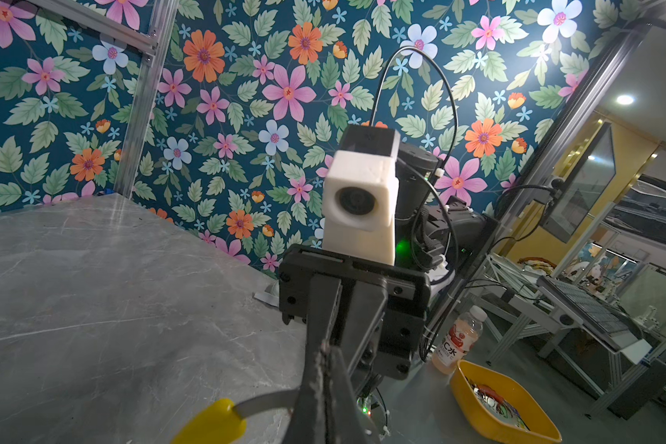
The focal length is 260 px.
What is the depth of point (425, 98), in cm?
65.1
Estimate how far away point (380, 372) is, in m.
0.181
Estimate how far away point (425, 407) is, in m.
0.593
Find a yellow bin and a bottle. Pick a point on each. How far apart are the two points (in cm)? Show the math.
Yellow bin: pixel (520, 399), depth ≈ 71.1 cm
Bottle: pixel (467, 329), depth ≈ 69.5 cm
Difference in the image plane ≈ 24.5 cm
Depth difference = 71.1 − 69.5 = 1.6 cm
Straight-line distance = √(difference in the image plane² + depth difference²) = √(24.5² + 1.6²) = 24.6 cm
